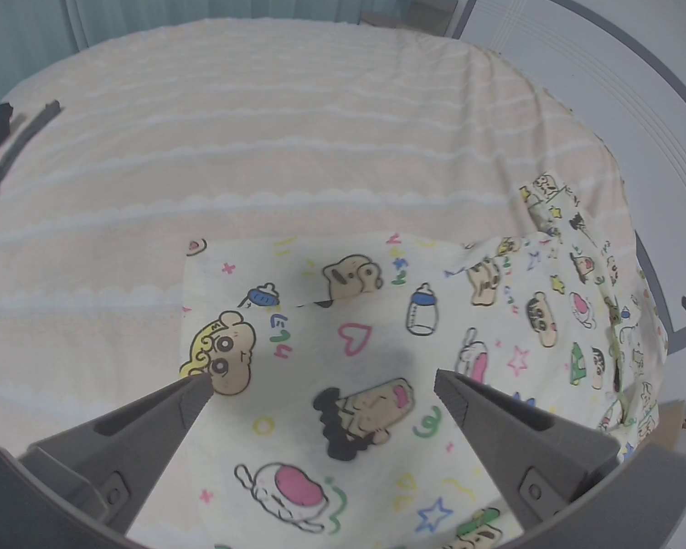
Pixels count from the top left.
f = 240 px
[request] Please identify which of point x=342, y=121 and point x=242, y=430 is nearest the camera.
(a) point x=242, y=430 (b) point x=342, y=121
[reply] a
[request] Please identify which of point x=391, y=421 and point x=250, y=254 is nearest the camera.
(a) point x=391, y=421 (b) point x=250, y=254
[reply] a
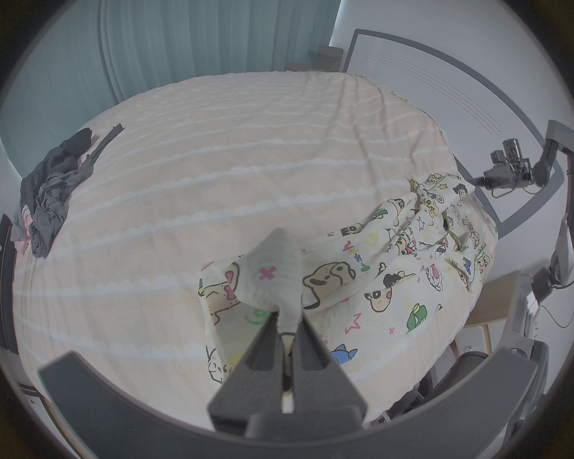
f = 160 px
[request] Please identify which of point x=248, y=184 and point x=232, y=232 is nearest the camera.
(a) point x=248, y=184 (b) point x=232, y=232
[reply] b
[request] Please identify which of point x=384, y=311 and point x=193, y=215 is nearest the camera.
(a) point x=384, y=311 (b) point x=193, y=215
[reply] a
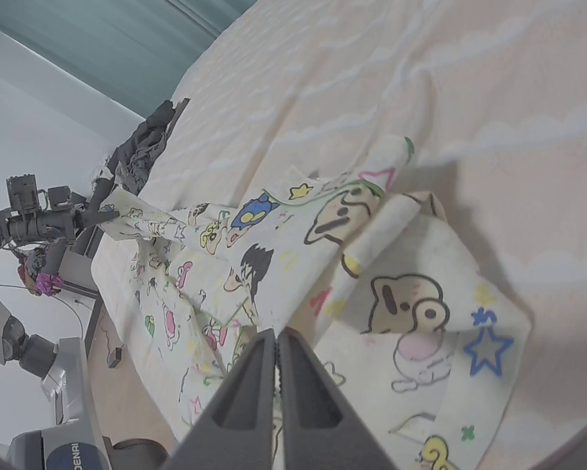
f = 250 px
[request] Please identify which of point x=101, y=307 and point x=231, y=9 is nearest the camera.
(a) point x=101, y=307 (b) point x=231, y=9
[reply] b
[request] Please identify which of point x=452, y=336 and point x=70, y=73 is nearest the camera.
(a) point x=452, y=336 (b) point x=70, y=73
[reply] a
